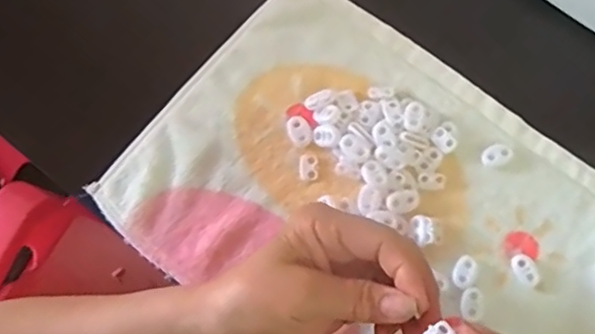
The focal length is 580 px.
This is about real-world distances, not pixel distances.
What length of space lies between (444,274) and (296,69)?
180 mm

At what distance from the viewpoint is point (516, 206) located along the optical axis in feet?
1.257

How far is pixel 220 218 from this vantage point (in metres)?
0.397

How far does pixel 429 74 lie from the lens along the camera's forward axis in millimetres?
419

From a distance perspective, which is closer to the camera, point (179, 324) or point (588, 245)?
point (179, 324)

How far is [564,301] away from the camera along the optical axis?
14.13 inches

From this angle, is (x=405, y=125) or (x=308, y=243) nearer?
(x=308, y=243)

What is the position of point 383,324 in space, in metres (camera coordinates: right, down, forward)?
(0.045, 0.084, 0.300)

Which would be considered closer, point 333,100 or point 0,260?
point 333,100

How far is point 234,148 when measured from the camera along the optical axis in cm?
41.4

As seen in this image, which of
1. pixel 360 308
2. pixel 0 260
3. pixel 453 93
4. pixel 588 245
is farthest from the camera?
pixel 0 260

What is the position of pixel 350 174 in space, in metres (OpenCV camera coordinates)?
(0.037, 0.005, 0.396)

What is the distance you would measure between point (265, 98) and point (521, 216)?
0.197m

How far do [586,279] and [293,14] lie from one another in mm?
278

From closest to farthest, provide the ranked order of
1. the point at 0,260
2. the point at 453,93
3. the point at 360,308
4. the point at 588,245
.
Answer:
the point at 360,308
the point at 588,245
the point at 453,93
the point at 0,260

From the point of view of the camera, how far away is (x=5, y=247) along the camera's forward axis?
698mm

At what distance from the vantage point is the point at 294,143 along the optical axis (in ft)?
1.339

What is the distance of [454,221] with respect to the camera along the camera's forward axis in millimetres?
383

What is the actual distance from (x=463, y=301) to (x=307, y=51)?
210mm

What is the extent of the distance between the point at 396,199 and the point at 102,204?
200mm

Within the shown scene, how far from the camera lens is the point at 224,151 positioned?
1.353ft

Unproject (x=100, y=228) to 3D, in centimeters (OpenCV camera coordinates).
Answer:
(-29.0, 9.2, 88.2)

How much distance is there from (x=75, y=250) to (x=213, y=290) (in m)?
0.626
